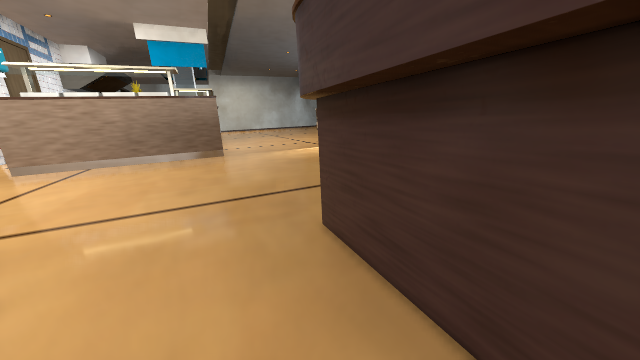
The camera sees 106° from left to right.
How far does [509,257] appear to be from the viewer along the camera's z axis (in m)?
0.390

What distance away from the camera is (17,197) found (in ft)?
6.014

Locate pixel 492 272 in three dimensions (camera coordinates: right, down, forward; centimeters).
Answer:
(29.7, 16.0, 41.9)

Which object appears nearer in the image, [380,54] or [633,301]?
[633,301]

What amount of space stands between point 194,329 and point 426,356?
20.35 inches

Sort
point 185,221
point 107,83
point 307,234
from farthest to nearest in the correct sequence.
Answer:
point 107,83, point 185,221, point 307,234

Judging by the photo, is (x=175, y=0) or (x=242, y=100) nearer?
(x=175, y=0)

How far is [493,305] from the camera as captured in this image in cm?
42.5

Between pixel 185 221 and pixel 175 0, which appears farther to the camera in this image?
pixel 175 0

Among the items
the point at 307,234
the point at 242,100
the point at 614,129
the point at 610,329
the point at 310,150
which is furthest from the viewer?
the point at 242,100

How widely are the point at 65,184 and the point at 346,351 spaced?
2926 mm

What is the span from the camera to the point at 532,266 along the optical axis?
36.2 centimetres

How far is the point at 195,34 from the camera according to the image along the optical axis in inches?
208.17

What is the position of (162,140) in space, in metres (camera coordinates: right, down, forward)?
(-2.092, -0.525, 3.224)

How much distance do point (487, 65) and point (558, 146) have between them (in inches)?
6.20

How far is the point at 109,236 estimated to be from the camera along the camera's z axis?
1092mm

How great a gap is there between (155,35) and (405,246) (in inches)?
256.35

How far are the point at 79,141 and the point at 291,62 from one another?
9.468 m

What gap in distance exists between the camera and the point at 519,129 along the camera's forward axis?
35.2 centimetres

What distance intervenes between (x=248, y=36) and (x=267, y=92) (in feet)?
22.784

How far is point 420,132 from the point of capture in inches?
20.44

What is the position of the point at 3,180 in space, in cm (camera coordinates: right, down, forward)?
(-330.1, 0.5, 253.2)

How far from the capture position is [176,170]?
103.44 inches
